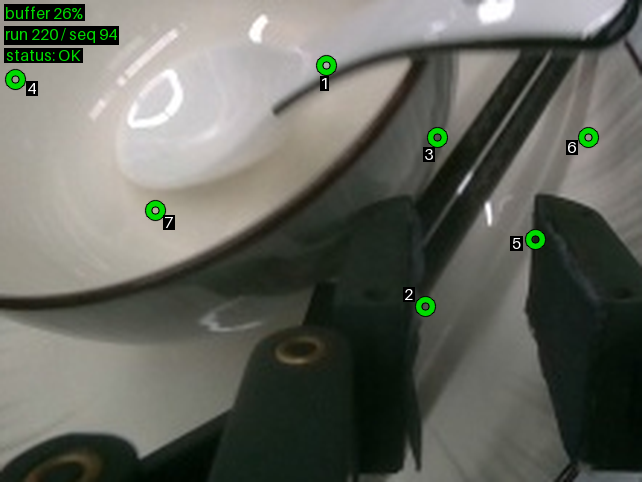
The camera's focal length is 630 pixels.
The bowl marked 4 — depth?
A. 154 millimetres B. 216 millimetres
A
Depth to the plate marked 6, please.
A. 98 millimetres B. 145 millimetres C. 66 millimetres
B
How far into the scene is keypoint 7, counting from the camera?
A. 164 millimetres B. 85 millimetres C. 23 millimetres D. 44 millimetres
A
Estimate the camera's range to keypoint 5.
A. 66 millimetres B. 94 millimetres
B
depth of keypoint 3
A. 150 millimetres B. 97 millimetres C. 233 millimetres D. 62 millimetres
B
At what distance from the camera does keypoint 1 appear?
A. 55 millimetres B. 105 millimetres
B
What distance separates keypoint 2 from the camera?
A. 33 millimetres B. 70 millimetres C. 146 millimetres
C
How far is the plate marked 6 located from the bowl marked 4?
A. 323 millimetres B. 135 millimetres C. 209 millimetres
B
